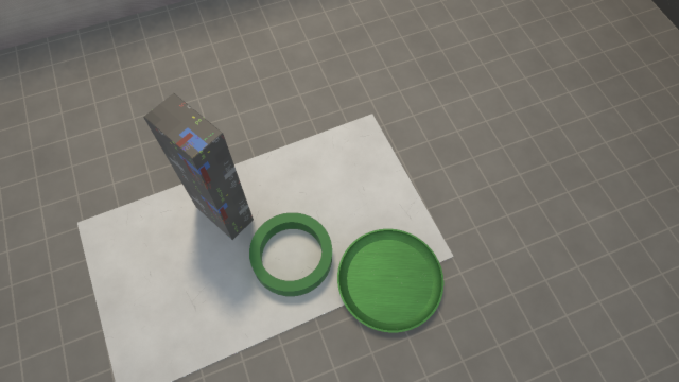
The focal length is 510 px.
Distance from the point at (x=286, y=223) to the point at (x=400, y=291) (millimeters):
164
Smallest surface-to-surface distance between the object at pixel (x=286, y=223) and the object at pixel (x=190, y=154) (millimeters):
22
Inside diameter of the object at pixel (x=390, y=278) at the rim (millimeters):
126
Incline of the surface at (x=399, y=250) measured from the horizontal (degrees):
0
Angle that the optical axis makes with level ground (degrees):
64
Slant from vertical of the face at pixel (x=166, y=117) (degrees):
90
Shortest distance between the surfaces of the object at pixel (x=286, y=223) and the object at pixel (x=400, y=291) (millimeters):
10
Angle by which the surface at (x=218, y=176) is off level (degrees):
90
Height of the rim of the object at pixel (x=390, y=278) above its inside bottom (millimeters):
7
